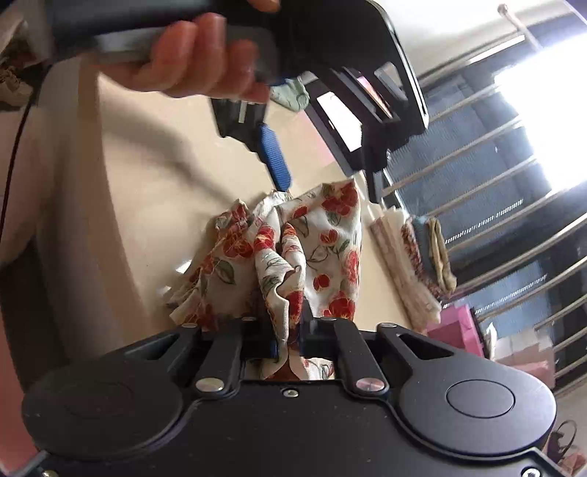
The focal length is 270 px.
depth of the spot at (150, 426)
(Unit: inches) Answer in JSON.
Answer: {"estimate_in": 1.5}
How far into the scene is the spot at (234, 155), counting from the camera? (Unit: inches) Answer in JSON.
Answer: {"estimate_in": 8.8}
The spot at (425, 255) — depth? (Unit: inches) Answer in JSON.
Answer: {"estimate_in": 20.1}
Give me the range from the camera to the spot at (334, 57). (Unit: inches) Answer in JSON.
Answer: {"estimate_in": 4.5}
